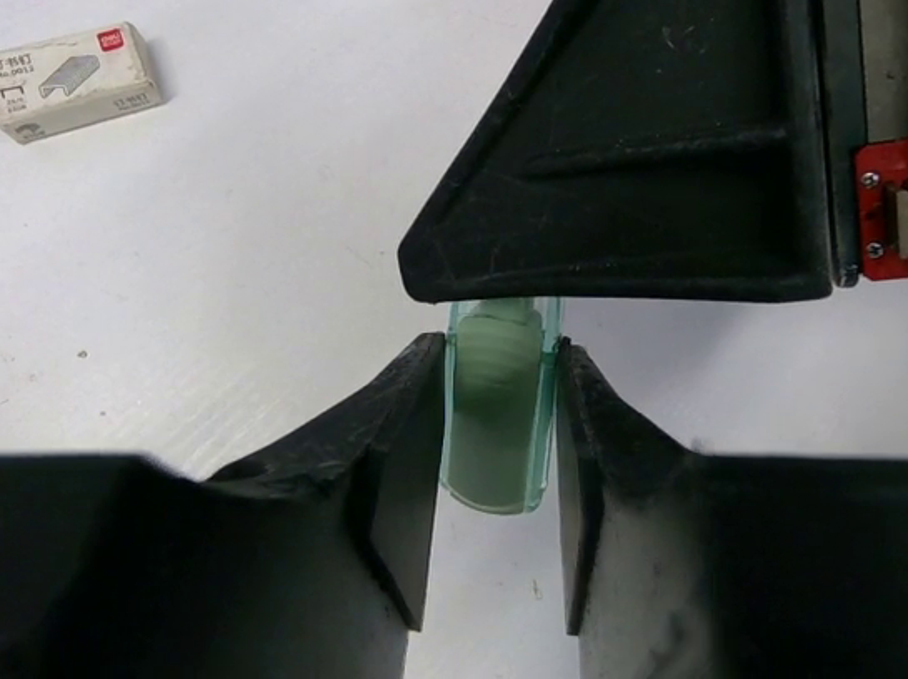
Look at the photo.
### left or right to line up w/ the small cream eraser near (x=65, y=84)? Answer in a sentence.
For alignment with the small cream eraser near (x=65, y=84), the direction of travel is left.

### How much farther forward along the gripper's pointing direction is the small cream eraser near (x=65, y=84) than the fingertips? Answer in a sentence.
The approach depth from the fingertips to the small cream eraser near (x=65, y=84) is about 12.7 centimeters.

